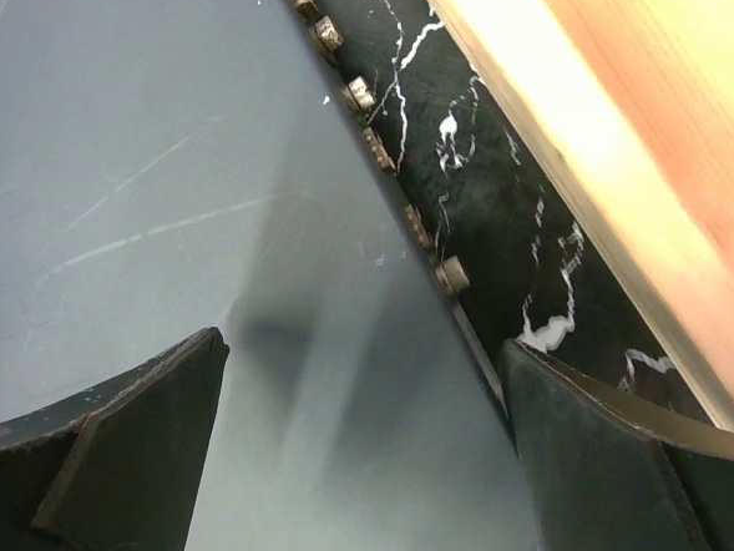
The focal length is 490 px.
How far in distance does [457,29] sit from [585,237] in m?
0.079

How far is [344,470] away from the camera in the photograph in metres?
0.150

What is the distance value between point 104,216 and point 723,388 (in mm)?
192

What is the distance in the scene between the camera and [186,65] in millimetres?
157

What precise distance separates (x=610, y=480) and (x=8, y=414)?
220 mm

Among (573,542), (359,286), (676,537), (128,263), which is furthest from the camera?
(128,263)

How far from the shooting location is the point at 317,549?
0.155 meters

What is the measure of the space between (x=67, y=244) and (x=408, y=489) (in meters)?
0.147

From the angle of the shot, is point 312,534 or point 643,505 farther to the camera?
point 312,534

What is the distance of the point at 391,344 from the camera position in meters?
0.143

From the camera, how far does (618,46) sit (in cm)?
15.6

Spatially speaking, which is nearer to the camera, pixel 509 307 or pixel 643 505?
pixel 643 505

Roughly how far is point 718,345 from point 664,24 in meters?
0.102

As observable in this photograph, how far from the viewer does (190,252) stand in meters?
0.161

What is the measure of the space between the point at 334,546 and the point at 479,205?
125 millimetres

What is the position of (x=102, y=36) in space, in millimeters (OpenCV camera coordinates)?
(-90, -81, 166)

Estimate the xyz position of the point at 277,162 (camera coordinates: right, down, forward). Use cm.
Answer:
(-2.7, -3.4, 15.0)

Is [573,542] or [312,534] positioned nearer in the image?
[573,542]

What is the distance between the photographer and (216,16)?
0.152m

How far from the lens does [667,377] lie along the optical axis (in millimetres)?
161

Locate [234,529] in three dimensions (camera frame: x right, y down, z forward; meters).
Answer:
(-0.046, 0.088, 0.165)

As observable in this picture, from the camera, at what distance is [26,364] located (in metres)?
0.189

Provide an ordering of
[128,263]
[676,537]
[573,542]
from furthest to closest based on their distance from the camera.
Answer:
[128,263], [573,542], [676,537]
